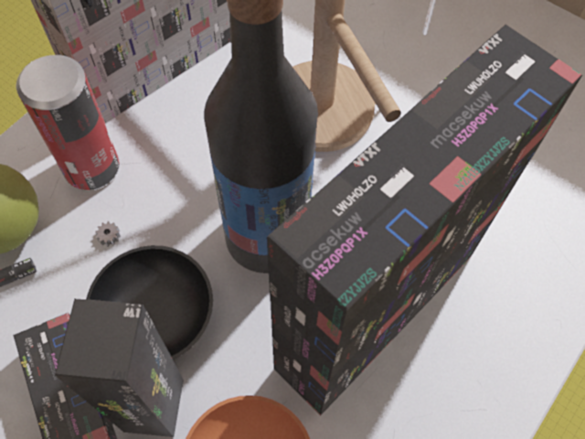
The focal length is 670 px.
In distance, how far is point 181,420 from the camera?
0.537 meters

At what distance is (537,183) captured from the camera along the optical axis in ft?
2.102

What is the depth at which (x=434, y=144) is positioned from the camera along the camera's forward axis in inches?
14.08

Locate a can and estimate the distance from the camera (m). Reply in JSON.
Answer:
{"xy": [69, 121], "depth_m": 0.534}

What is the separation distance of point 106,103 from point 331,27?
23.6 cm

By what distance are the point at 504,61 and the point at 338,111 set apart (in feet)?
0.939

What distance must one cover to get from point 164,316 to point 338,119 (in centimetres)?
25.0

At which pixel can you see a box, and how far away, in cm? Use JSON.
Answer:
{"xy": [406, 214], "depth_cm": 33.8}

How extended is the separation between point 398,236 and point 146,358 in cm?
17.9

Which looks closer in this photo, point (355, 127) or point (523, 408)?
point (523, 408)

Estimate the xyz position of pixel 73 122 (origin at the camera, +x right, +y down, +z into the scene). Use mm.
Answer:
(-174, -78, 537)

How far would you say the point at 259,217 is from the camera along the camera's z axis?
0.499 metres

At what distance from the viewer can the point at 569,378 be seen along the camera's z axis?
4.954 feet

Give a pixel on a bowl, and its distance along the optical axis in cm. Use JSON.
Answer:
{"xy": [160, 292], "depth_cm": 58.2}

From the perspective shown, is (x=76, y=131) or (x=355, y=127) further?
(x=355, y=127)

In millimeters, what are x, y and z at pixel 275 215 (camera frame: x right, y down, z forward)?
(-13, -3, 499)

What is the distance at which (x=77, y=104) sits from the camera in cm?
52.6

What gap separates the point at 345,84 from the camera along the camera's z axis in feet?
2.211

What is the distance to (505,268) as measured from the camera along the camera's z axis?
600 millimetres

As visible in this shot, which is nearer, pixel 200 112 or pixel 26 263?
pixel 26 263

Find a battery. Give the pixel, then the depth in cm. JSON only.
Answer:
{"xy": [16, 272], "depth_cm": 57.9}
